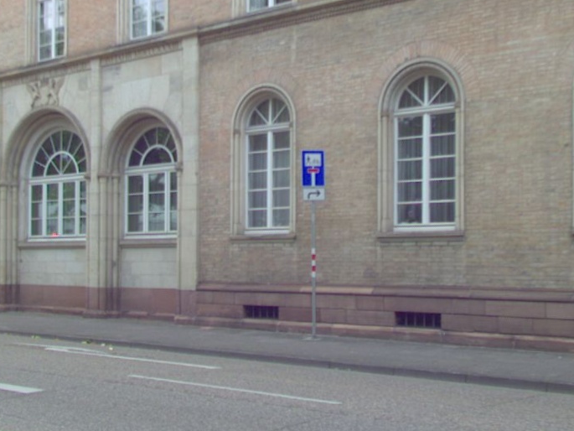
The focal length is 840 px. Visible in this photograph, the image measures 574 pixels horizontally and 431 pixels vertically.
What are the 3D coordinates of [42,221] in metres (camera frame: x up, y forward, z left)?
(-0.14, 20.43, 6.12)

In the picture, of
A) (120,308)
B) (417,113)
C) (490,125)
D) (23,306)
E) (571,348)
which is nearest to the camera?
(571,348)

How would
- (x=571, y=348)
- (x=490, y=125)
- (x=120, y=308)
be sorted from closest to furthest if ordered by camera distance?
(x=571, y=348), (x=490, y=125), (x=120, y=308)

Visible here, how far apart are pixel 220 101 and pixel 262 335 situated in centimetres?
464

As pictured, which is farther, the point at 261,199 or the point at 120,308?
the point at 120,308

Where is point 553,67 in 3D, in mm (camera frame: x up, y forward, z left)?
(2157, 13157, -3976)

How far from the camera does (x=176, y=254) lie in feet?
58.4

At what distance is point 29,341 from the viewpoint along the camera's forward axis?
15159 mm

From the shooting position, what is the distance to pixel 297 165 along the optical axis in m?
15.6

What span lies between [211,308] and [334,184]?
3657mm

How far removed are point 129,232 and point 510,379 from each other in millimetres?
10570

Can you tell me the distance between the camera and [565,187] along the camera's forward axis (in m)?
12.9

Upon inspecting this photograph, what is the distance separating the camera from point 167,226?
18.1 m

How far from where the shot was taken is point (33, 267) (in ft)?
67.1

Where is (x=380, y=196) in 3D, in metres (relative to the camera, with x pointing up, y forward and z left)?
(0.31, 14.64, -1.59)

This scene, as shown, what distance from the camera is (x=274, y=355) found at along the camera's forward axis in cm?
1283

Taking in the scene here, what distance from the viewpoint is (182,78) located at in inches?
681

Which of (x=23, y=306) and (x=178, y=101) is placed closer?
(x=178, y=101)

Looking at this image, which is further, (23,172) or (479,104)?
(23,172)

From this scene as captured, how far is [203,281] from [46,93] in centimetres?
653

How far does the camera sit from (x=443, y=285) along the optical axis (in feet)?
45.8

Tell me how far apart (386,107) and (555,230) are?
350cm

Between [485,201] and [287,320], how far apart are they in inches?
166
